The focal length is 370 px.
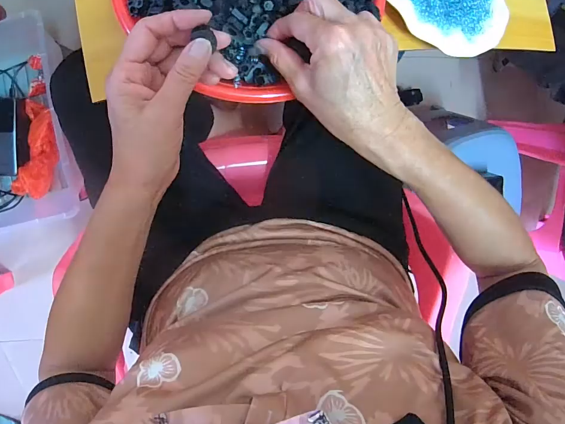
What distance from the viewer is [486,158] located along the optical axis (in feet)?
2.120

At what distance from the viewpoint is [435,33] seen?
0.326 m

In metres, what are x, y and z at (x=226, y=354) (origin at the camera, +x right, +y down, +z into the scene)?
(-0.038, 0.101, 0.250)

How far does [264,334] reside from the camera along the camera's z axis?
26.7 cm

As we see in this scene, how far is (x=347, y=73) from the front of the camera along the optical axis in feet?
0.766

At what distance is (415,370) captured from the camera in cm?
23.1

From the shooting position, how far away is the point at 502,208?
0.947 feet

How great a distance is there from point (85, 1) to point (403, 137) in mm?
294

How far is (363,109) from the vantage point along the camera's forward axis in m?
0.247

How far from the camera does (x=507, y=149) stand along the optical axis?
0.658m

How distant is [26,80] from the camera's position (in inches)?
19.11

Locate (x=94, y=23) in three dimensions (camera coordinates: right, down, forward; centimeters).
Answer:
(-16.1, -16.9, 26.8)

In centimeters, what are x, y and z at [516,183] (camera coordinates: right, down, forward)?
(48.4, -5.6, 65.1)
